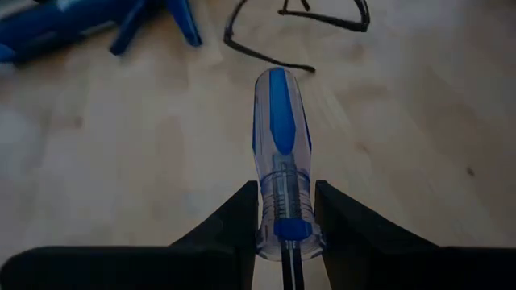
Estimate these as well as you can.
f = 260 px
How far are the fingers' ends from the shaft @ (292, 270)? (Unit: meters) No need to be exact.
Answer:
Roughly 0.04 meters.
